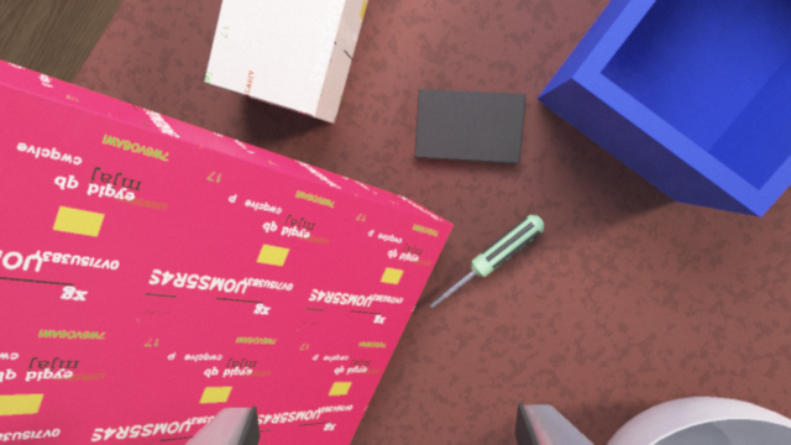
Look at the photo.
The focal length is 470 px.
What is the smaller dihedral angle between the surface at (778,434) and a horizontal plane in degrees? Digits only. 54
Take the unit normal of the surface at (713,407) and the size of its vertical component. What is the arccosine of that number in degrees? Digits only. 84
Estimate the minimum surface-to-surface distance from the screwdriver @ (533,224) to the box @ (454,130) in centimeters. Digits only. 3.0
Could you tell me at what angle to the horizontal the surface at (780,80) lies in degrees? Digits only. 90
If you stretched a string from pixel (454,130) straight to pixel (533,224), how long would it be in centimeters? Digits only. 6.9
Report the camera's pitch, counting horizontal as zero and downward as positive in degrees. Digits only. 81
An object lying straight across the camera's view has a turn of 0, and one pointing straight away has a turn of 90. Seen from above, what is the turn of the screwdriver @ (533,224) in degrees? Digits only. 40
